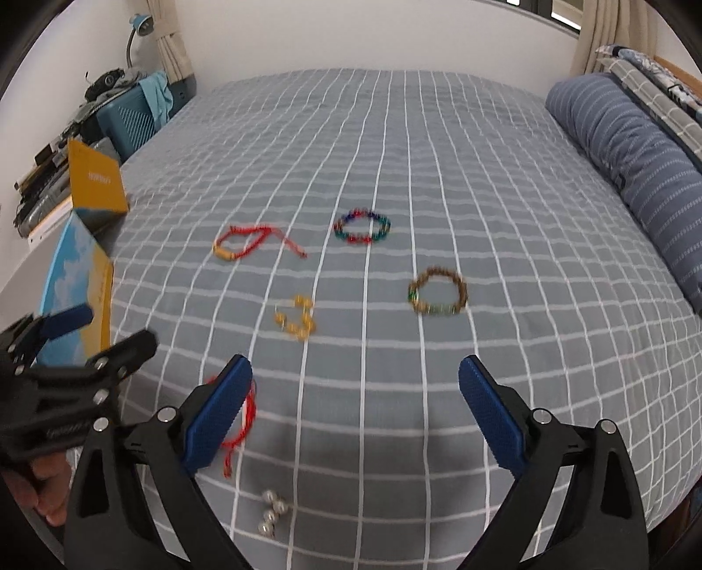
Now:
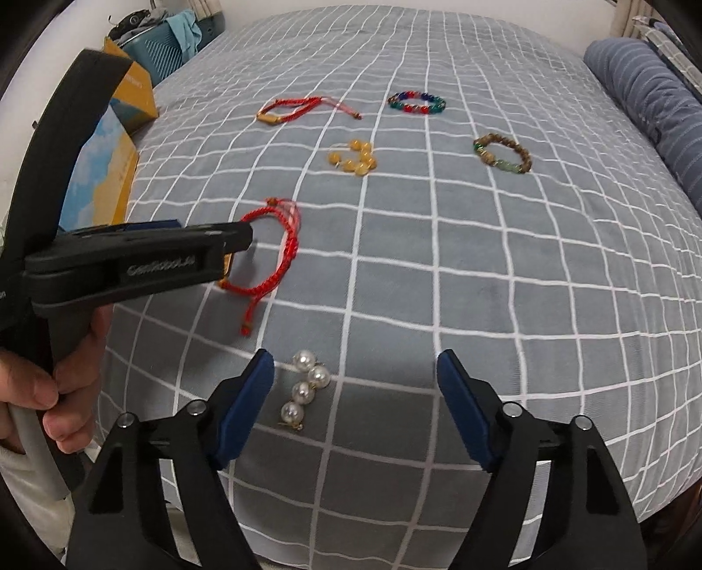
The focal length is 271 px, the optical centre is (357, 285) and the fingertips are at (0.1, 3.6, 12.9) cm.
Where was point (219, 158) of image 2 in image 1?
[183, 300]
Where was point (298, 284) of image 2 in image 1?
[259, 442]
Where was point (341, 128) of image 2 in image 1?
[287, 273]
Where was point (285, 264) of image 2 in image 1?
[248, 424]
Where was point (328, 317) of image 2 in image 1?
[283, 468]
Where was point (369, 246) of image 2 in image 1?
[309, 413]
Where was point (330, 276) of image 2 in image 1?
[282, 437]
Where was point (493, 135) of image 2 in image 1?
[431, 268]
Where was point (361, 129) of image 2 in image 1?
[306, 273]
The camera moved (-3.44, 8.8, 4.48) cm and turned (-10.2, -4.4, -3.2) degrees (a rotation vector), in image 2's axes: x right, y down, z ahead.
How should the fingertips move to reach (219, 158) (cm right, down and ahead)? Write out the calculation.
In image 1: (183, 300)
Lens distortion: too large to triangulate
Depth ≈ 22.7 cm
Right of the camera ≈ -14.1 cm
Down from the camera ≈ -12.8 cm
From the fingertips = (right, down, depth) - fingertips = (-14.1, -12.8, 22.7) - (0.1, 3.6, 12.9) = (-14.2, -16.4, 9.8) cm
If I closed now, would that point be between the fingertips? no
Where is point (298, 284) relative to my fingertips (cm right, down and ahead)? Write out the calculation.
In image 1: (259, 442)
Lens distortion: too large to triangulate
Depth ≈ 16.0 cm
Right of the camera = (x - centre x) · depth / focal length = (298 - 357) · 16.0 / 271 = -3.5 cm
Down from the camera = (y - centre y) · depth / focal length = (284 - 285) · 16.0 / 271 = -0.1 cm
From the fingertips = (right, down, depth) - fingertips = (-3.5, -0.1, 16.0) - (0.1, 3.6, 12.9) = (-3.6, -3.7, 3.1) cm
If I closed now, would that point be between the fingertips? no
